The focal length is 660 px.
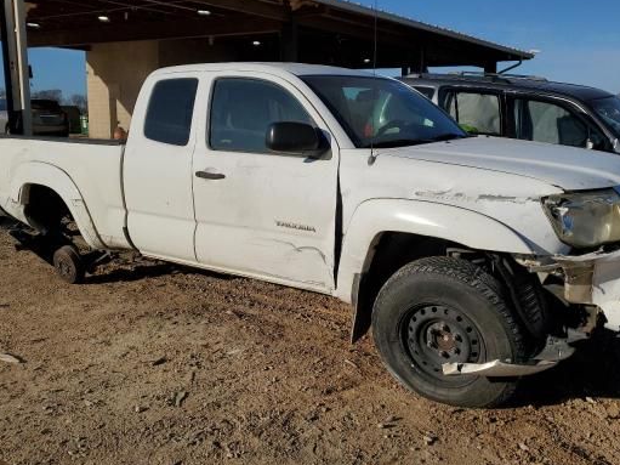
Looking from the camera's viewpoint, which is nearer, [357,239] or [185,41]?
[357,239]

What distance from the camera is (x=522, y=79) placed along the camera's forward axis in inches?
302

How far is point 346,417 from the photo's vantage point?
3525 millimetres

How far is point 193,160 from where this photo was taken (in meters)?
4.69

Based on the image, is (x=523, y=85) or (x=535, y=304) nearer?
(x=535, y=304)

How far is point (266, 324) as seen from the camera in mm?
4936

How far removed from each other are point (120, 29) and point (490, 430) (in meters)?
18.3

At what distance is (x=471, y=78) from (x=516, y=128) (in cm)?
94

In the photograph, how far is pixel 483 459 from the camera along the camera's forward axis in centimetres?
308

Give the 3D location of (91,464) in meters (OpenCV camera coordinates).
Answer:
(-1.02, 1.09, 3.15)

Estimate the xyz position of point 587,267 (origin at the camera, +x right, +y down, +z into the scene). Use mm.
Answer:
(1340, 170, 3125)

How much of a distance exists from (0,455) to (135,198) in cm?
232

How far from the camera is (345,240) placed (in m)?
3.88

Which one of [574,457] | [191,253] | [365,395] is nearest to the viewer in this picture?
[574,457]

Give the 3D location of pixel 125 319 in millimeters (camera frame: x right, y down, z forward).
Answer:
(-1409, 669, 5124)

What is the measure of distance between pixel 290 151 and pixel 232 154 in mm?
675

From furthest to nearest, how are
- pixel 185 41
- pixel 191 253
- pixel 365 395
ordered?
pixel 185 41, pixel 191 253, pixel 365 395

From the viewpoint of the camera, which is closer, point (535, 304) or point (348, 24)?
point (535, 304)

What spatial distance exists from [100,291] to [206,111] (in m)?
2.14

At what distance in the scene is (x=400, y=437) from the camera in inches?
130

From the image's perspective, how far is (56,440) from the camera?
3.37 metres

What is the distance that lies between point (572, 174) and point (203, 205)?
2474 mm

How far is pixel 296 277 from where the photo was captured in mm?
4269
